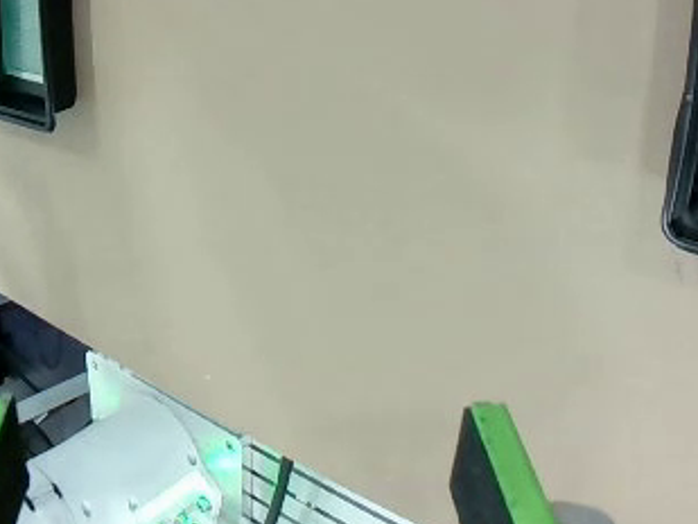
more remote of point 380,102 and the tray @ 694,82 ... point 380,102
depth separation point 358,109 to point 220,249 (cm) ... 8.9
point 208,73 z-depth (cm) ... 42.6
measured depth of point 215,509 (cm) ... 76.3
